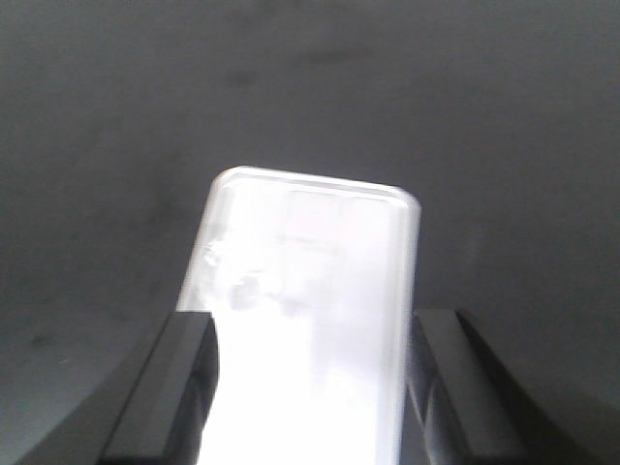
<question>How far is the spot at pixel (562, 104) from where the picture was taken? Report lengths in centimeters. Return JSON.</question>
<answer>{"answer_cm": 39.7}</answer>
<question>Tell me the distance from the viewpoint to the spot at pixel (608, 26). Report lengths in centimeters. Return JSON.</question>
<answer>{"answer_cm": 43.6}</answer>
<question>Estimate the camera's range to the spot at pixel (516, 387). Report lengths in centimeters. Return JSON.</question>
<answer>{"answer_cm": 7.4}</answer>
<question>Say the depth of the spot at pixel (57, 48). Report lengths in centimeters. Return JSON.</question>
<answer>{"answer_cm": 45.0}</answer>
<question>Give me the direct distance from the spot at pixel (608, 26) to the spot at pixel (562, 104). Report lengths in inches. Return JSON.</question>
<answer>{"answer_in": 4.3}</answer>
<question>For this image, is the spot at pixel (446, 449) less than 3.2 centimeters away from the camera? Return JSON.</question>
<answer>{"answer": false}</answer>
